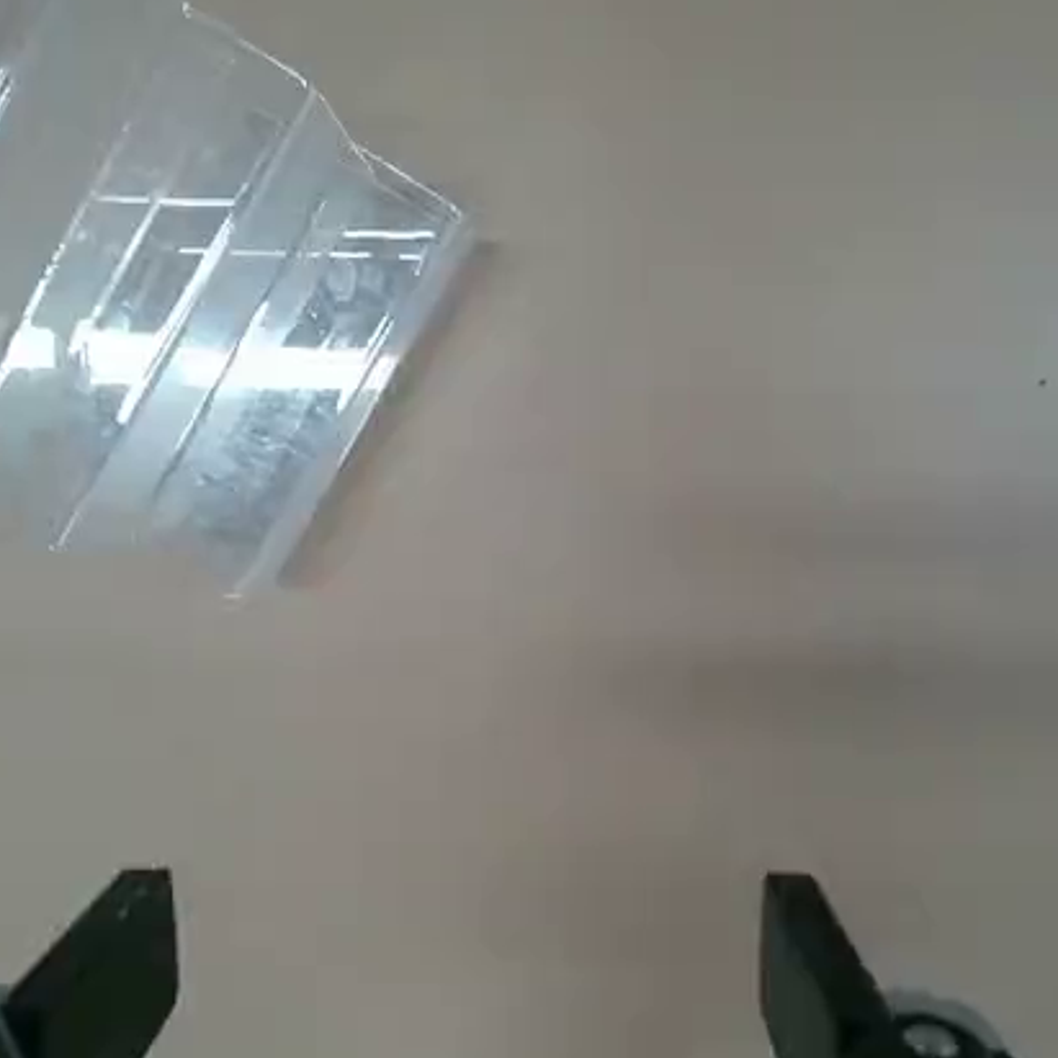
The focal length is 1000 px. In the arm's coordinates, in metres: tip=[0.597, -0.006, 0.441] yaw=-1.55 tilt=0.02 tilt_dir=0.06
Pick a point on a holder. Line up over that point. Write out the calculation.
Holder: pixel (114, 384)
Spot straight below the gripper: (526, 573)
Error right in the picture ~ -0.188 m
Error up in the picture ~ 0.102 m
Picture right, in the arm's axes = (cos(yaw), sin(yaw)) = (cos(-1.55), sin(-1.55)) = (0.021, -1.000)
Picture up, in the arm's axes = (-sin(yaw), cos(yaw)) = (1.000, 0.021)
Move = error right * picture right + error up * picture up = -0.188 * (0.021, -1.000) + 0.102 * (1.000, 0.021) = (0.098, 0.190) m
Goal = tip + move = (0.597, -0.006) + (0.098, 0.190) = (0.695, 0.184) m
Distance to move = sqrt(0.098**2 + 0.190**2) = 0.214 m
Already lined up (within 0.02 m)? 0.214 >= 0.02, so no
